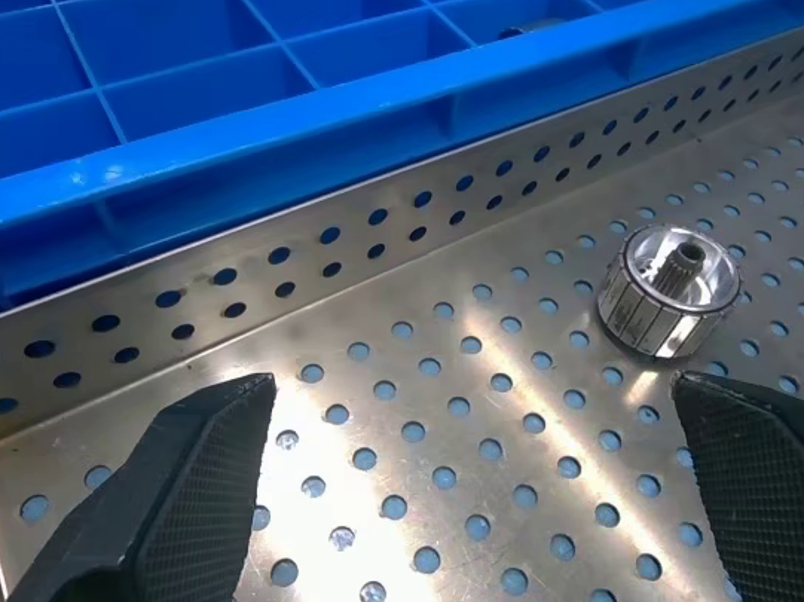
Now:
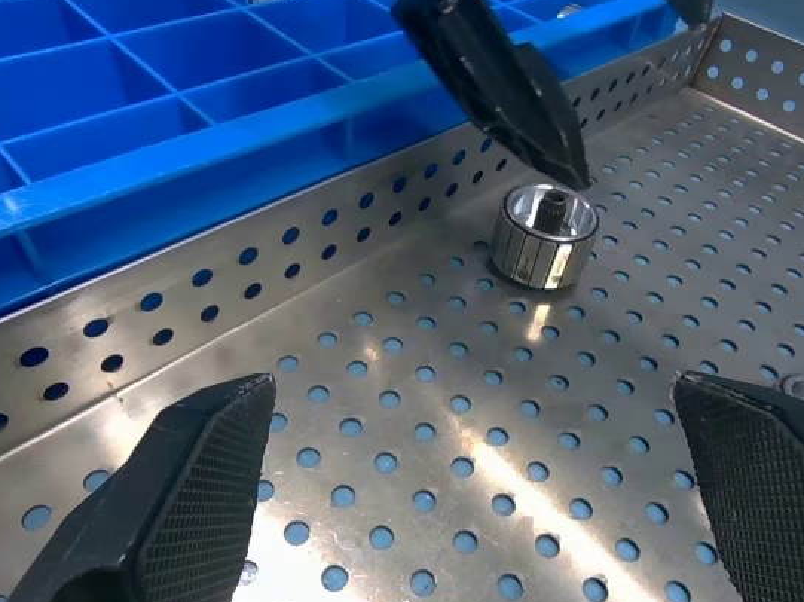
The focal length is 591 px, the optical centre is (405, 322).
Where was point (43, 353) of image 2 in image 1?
[115, 320]
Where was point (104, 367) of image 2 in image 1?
[175, 335]
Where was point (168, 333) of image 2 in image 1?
[241, 307]
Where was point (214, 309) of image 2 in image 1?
[290, 286]
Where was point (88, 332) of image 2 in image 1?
[160, 302]
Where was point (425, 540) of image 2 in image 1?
[473, 570]
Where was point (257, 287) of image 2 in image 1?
[337, 266]
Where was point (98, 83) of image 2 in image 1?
[202, 24]
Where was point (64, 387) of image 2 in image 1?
[135, 351]
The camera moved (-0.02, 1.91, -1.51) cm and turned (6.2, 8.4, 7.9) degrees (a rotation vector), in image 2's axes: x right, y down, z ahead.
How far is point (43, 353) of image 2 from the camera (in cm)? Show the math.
In image 1: (115, 320)
Lens distortion: small
Corrected for the turn = (115, 320) rotated by (-6.2, -8.4, -7.9) degrees = (2, 437)
Shift in y = 437 - 353 = 84 px
Pixels from centre = 437 - 322 = 115 px
Depth = (focal length * move down - pixels from centre * move ahead) / shift = (591 * 1.91 - 115 * (-1.51)) / 84 = (1128.81 - (-173.65)) / 84 = 1302.46 / 84 = 15.5 cm
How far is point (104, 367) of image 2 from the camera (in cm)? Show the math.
In image 1: (175, 335)
Lens distortion: small
Corrected for the turn = (175, 335) rotated by (-6.2, -8.4, -7.9) degrees = (74, 443)
Shift in y = 443 - 367 = 76 px
Pixels from centre = 443 - 322 = 121 px
Depth = (focal length * move down - pixels from centre * move ahead) / shift = (591 * 1.91 - 121 * (-1.51)) / 76 = (1128.81 - (-182.71)) / 76 = 1311.52 / 76 = 17.3 cm
